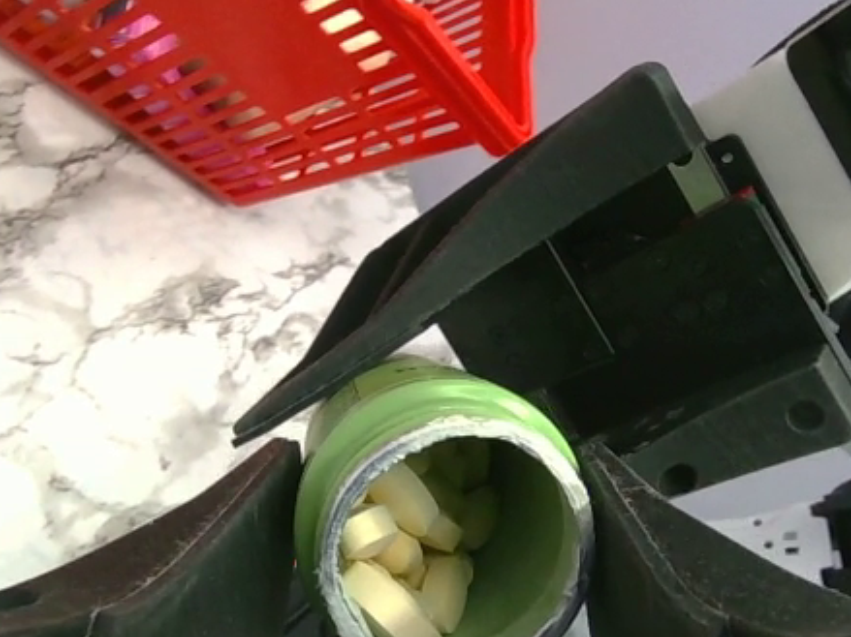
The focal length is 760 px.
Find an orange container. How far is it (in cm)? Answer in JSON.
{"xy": [220, 20], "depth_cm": 40.4}
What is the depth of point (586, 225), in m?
0.201
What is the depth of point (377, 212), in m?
0.752
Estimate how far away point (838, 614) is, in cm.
6.6
